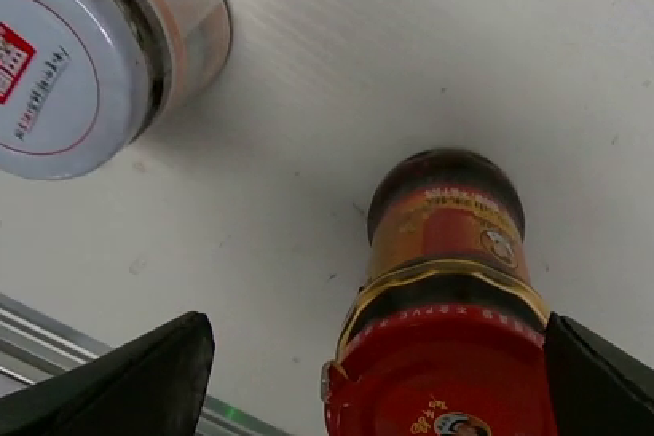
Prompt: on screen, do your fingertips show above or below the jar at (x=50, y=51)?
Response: below

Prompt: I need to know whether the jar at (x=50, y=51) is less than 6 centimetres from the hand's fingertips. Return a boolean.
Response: false

